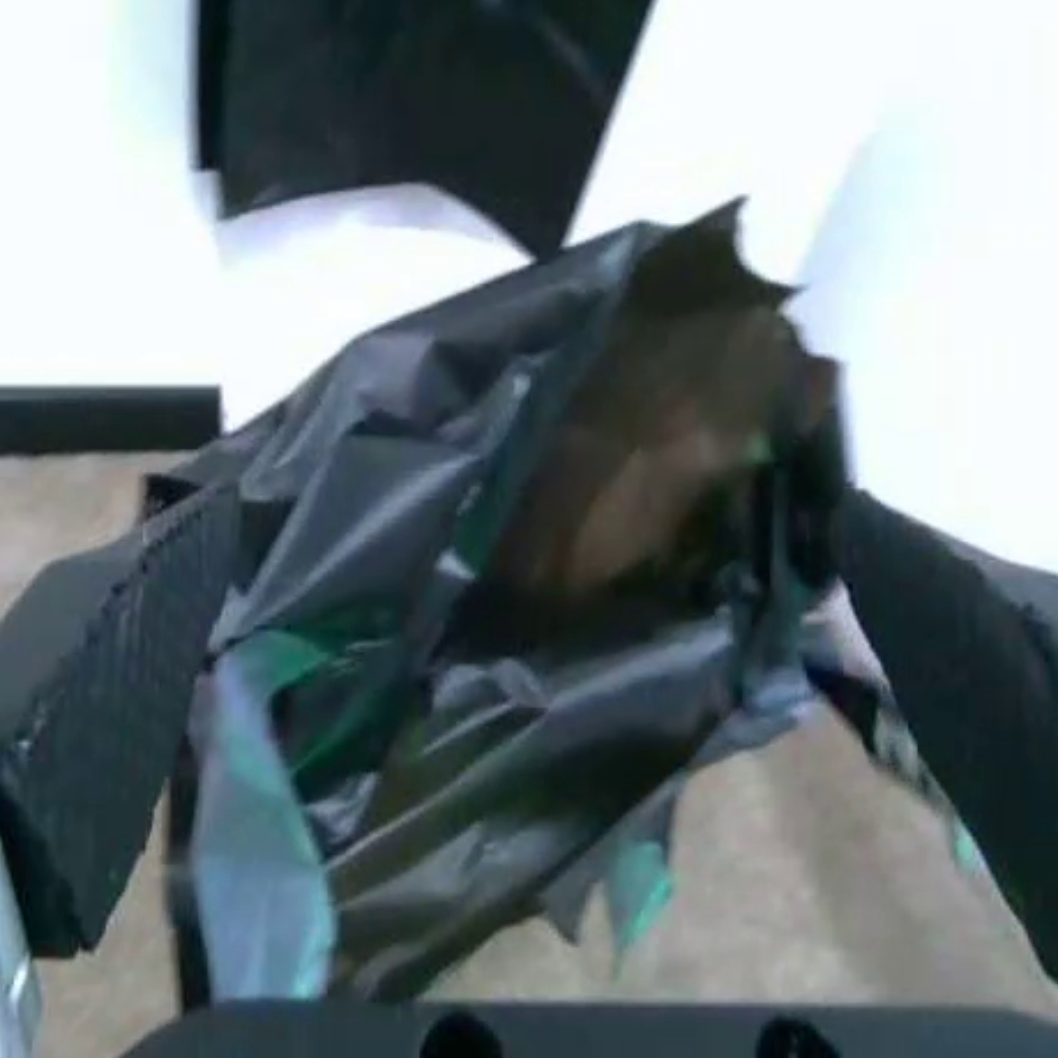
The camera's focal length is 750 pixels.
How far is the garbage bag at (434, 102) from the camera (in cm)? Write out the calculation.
Physical size: about 28.4 cm
Opposite edges: (197, 102), (611, 102)
Size in the image = 611 - 197 = 414 px
Distance = focal length * physical size / size in the image = 750 * 28.4 / 414 = 51.4 cm
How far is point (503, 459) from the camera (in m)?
0.215
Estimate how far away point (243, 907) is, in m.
0.199
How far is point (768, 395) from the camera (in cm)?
33.1
